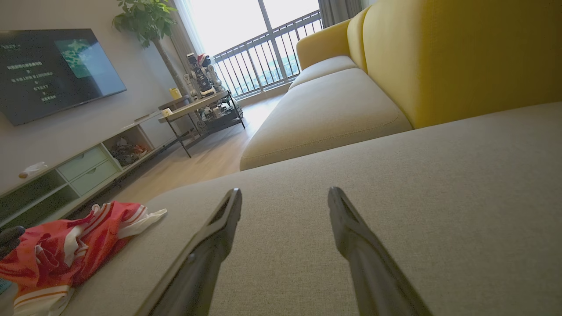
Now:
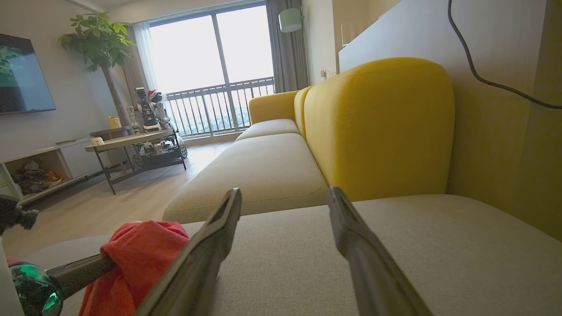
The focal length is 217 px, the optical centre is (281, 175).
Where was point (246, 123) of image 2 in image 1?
[295, 72]
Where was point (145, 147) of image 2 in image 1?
[206, 113]
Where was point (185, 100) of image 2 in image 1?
[232, 59]
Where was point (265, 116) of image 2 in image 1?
[315, 58]
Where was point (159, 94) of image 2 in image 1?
[207, 57]
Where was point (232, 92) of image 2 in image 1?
[277, 39]
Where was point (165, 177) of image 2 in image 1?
[228, 138]
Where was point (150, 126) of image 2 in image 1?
[206, 91]
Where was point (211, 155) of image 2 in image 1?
[265, 111]
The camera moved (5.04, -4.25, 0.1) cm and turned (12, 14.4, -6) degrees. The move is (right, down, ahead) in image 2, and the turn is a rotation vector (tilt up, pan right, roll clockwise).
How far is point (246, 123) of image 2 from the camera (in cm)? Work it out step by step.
Match in image 1: (295, 72)
Lens distortion: small
With the camera's turn undone = (295, 72) rotated by (-12, -14.4, 6) degrees = (249, 122)
Parallax in x = 249 - 246 = 3 px, too small to triangulate
Estimated depth ~ 405.0 cm
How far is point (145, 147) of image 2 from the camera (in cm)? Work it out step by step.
Match in image 1: (206, 113)
Lens distortion: small
With the camera's turn undone = (206, 113) rotated by (-12, -14.4, 6) degrees = (148, 145)
Parallax in x = 148 - 145 = 3 px, too small to triangulate
Estimated depth ~ 291.6 cm
